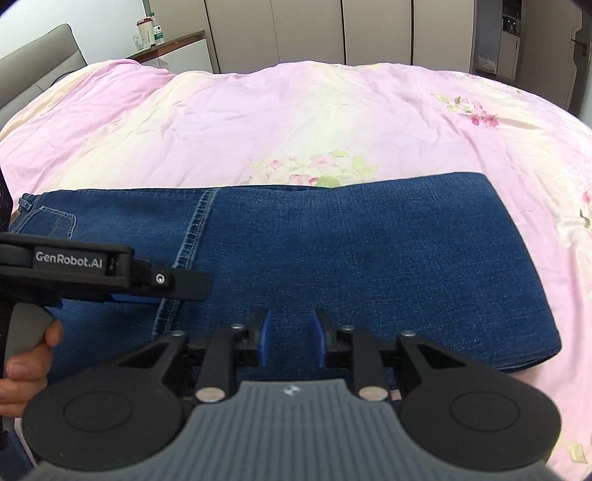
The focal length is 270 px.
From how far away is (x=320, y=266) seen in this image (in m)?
0.192

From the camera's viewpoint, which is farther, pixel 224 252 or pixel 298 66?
pixel 298 66

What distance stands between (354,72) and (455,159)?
0.395 meters

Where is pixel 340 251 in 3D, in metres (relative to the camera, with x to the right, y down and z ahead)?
(0.033, 0.003, 0.199)

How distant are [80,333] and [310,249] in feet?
0.638

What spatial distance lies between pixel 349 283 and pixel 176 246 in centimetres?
14.7

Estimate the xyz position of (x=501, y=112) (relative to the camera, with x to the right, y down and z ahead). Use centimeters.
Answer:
(42.2, -27.3, 38.9)

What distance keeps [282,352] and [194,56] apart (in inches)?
71.13

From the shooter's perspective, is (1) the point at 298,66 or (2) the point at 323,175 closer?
(2) the point at 323,175

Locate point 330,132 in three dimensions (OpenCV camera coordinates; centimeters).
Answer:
(4.8, -15.6, 35.0)

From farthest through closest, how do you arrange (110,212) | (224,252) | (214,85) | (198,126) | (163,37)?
(163,37)
(214,85)
(198,126)
(110,212)
(224,252)

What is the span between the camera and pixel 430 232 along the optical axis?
0.590 ft

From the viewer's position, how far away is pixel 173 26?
1344 mm

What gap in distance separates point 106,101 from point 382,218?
2.678 ft

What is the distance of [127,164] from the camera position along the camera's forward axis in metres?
0.384

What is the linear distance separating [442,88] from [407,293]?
1.703 ft

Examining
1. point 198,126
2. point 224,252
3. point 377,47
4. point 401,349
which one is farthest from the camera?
point 377,47

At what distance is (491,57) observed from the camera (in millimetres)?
2453

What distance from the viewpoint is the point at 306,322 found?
0.503 feet

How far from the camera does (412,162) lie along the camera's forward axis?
0.292 metres

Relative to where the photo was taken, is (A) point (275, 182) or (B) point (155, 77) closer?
(A) point (275, 182)

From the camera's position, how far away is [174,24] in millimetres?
1335

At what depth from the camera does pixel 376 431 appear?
4.3 centimetres
